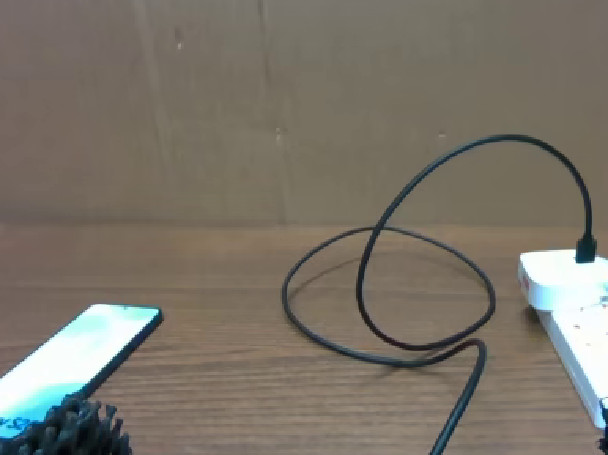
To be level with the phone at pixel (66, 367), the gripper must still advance 24.2 cm.
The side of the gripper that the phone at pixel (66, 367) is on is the left.
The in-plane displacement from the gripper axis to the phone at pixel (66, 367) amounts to 23.6 cm left and 17.6 cm down.
